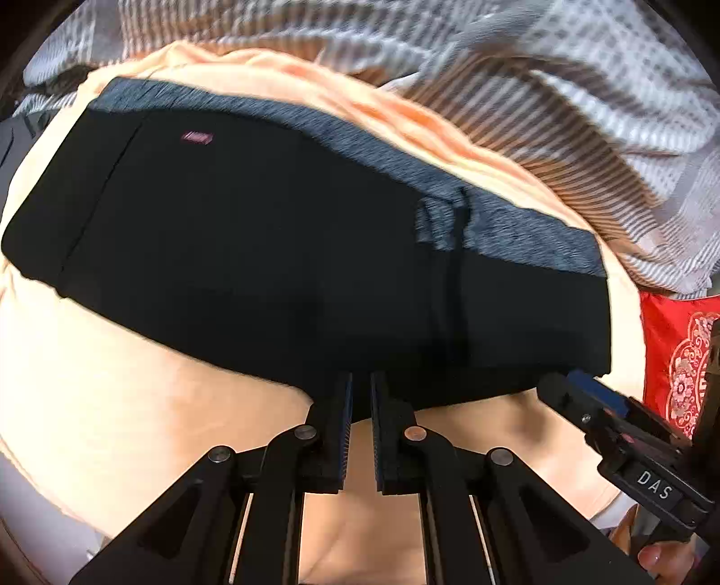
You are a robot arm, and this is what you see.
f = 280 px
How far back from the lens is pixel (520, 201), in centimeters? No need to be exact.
27 cm, roughly.
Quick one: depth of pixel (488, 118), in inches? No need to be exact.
The depth is 8 in.
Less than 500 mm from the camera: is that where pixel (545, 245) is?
yes
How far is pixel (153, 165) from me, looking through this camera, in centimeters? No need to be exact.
I'd say 13 cm.
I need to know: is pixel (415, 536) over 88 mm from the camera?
yes
